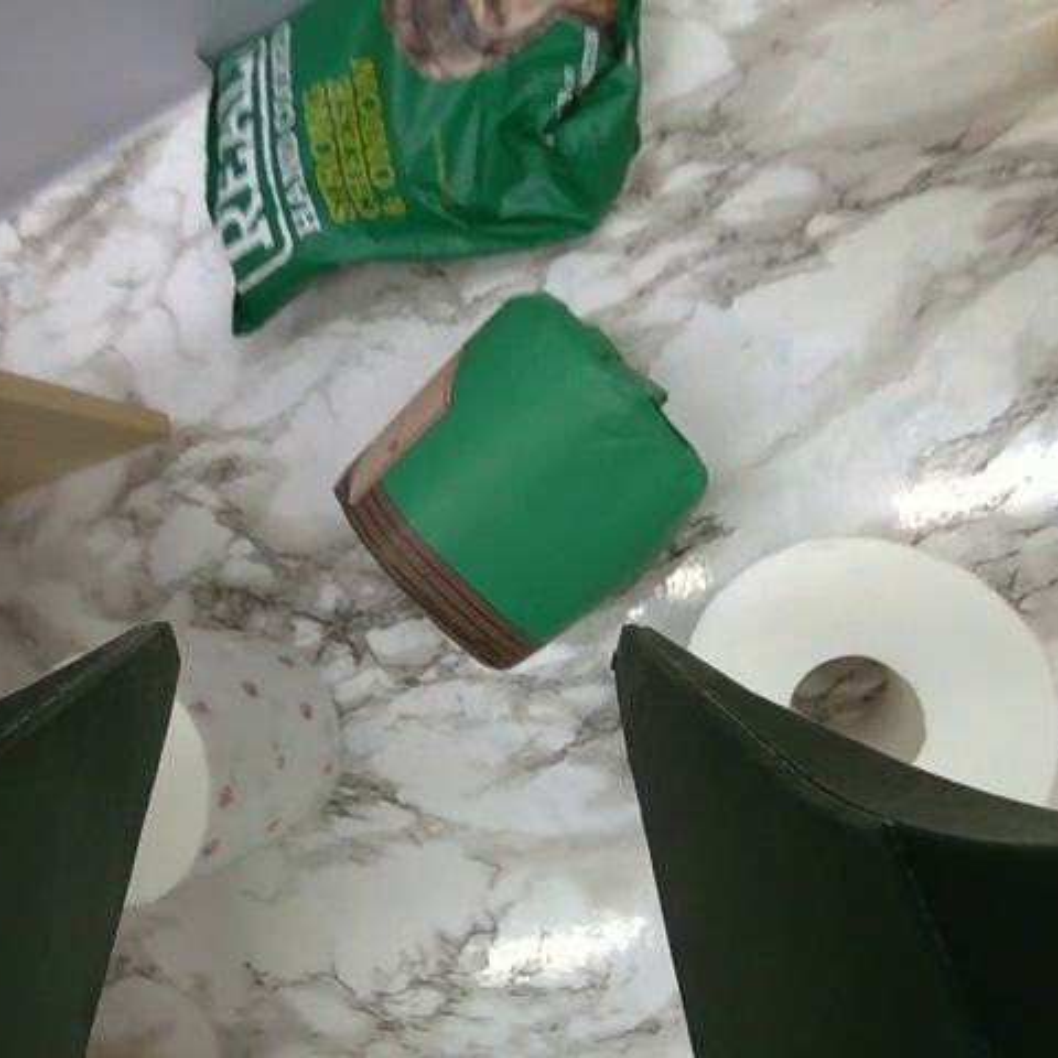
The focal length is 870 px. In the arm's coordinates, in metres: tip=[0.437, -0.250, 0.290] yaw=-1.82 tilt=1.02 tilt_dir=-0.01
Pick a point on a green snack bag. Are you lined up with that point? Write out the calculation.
Green snack bag: at (395, 131)
Where the gripper would land if lowered straight down: (628, 635)
Error right in the picture ≈ -0.094 m
Error up in the picture ≈ 0.237 m
Picture right, in the arm's axes = (cos(yaw), sin(yaw)) = (cos(-1.82), sin(-1.82)) = (-0.247, -0.969)
Picture up, in the arm's axes = (-sin(yaw), cos(yaw)) = (0.969, -0.247)
Move = error right · picture right + error up · picture up = -0.094 · (-0.247, -0.969) + 0.237 · (0.969, -0.247) = (0.253, 0.033) m
Goal = tip + move = (0.437, -0.250) + (0.253, 0.033) = (0.690, -0.217) m
Length of the move = √(0.253² + 0.033²) = 0.255 m
Lined up (within 0.02 m)? 0.255 ≥ 0.02, so no
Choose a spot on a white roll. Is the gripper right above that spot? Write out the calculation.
White roll: at (975, 699)
Where the gripper would land if lowered straight down: (628, 635)
Error right in the picture ≈ 0.115 m
Error up in the picture ≈ -0.017 m
Picture right, in the arm's axes = (cos(yaw), sin(yaw)) = (cos(-1.82), sin(-1.82)) = (-0.247, -0.969)
Picture up, in the arm's axes = (-sin(yaw), cos(yaw)) = (0.969, -0.247)
Move = error right · picture right + error up · picture up = 0.115 · (-0.247, -0.969) + (-0.017) · (0.969, -0.247) = (-0.045, -0.107) m
Goal = tip + move = (0.437, -0.250) + (-0.045, -0.107) = (0.392, -0.357) m
Length of the move = √((-0.045)² + (-0.107)²) = 0.116 m
Lined up (within 0.02 m)? 0.116 ≥ 0.02, so no
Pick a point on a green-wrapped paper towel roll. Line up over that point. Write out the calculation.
Green-wrapped paper towel roll: at (534, 479)
Where the gripper would land if lowered straight down: (628, 635)
Error right in the picture ≈ -0.013 m
Error up in the picture ≈ 0.054 m
Picture right, in the arm's axes = (cos(yaw), sin(yaw)) = (cos(-1.82), sin(-1.82)) = (-0.247, -0.969)
Picture up, in the arm's axes = (-sin(yaw), cos(yaw)) = (0.969, -0.247)
Move = error right · picture right + error up · picture up = -0.013 · (-0.247, -0.969) + 0.054 · (0.969, -0.247) = (0.056, -0.001) m
Goal = tip + move = (0.437, -0.250) + (0.056, -0.001) = (0.493, -0.251) m
Length of the move = √(0.056² + (-0.001)²) = 0.056 m
Lined up before the move (within 0.02 m)? 0.056 ≥ 0.02, so no
